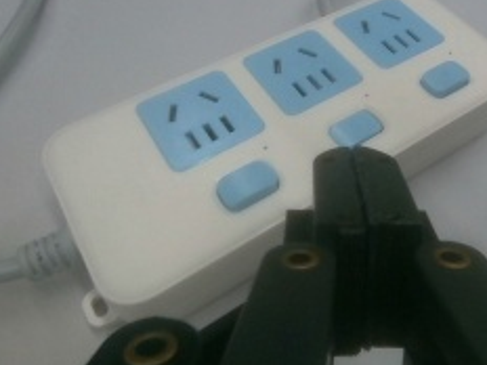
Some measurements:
Q1. Can you estimate how long the blue button at (x=250, y=183) is? Tell me briefly.
A1. Best guess, 18 mm.

Q2. Before I do anything, I need to know how wide the blue button at (x=250, y=183) is. Answer in a sentence.
A2. That'd be about 12 mm.

Q3. What's the distance to the blue button at (x=250, y=183) from the camera position? Answer in a sentence.
A3. The depth is 140 mm.

